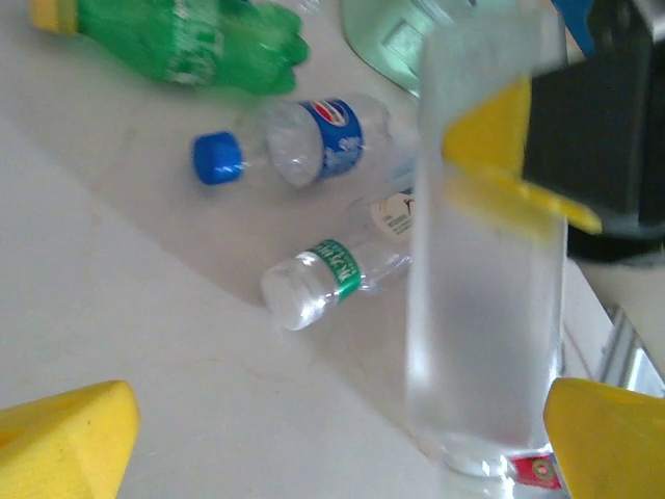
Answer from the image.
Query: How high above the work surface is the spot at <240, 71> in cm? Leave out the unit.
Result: 3.6
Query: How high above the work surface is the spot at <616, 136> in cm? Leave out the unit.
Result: 19.7
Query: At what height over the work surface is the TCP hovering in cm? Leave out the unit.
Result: 14.3
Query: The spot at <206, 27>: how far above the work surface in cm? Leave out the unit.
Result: 5.5
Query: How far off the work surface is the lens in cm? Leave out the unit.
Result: 22.3
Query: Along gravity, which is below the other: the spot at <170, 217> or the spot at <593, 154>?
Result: spot at <170, 217>
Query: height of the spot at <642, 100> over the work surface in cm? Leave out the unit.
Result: 20.7
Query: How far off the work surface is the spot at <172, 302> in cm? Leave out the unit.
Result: 0.0
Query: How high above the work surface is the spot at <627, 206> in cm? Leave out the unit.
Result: 19.2
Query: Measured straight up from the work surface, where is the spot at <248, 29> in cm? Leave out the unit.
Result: 5.7
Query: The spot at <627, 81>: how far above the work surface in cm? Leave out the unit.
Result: 20.6
